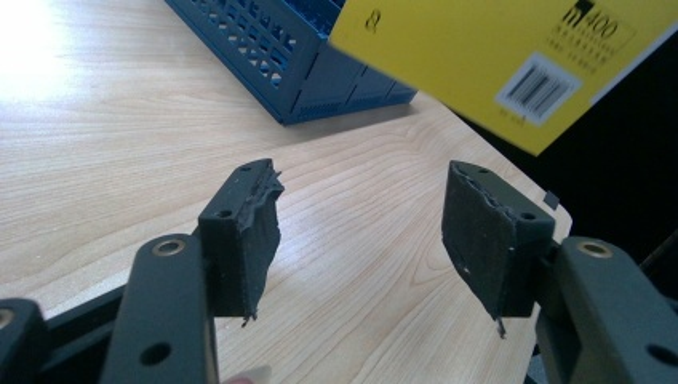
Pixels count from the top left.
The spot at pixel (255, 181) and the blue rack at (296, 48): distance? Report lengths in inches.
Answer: 8.8 in
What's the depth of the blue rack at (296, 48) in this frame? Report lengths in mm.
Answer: 285 mm
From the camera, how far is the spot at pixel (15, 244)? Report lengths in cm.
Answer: 16.1 cm
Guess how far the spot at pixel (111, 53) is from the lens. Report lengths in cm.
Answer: 28.2 cm
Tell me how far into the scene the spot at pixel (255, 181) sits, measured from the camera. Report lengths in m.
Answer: 0.093 m
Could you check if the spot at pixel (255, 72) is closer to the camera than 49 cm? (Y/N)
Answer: Y
